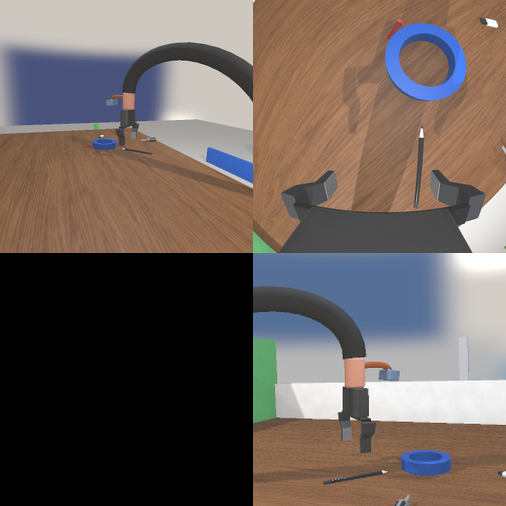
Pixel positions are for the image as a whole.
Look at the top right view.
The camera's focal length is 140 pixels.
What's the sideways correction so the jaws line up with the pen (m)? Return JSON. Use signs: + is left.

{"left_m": -0.05}

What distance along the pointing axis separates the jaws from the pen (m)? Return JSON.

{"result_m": 0.05}

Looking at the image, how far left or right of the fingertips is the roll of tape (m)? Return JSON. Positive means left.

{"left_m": -0.07}

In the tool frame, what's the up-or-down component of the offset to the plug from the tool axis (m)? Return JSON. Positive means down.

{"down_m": -0.25}

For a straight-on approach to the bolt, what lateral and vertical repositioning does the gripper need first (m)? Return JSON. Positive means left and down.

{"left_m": -0.02, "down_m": -0.20}

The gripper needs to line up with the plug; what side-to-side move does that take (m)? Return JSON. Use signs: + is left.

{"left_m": -0.19}

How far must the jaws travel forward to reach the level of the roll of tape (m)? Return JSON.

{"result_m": 0.03}

